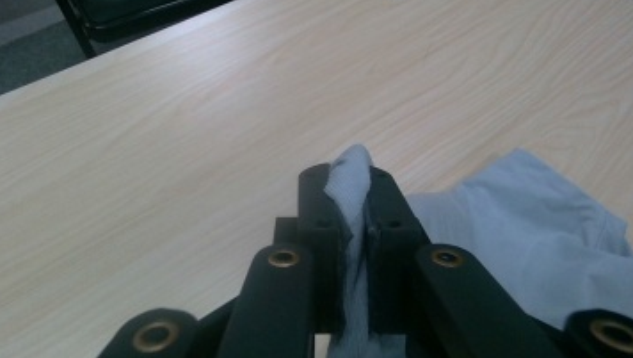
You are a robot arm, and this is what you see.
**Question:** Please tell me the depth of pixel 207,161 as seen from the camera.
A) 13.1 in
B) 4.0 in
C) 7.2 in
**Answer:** A) 13.1 in

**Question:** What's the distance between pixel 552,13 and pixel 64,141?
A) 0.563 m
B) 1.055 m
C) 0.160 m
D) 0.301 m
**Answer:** A) 0.563 m

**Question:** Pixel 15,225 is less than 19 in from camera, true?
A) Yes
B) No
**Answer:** A) Yes

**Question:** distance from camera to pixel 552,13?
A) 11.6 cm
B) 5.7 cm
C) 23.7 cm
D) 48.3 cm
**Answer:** D) 48.3 cm

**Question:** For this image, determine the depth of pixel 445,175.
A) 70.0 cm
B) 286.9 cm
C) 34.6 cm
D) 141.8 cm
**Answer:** C) 34.6 cm

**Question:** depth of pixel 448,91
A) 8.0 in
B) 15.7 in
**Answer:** B) 15.7 in

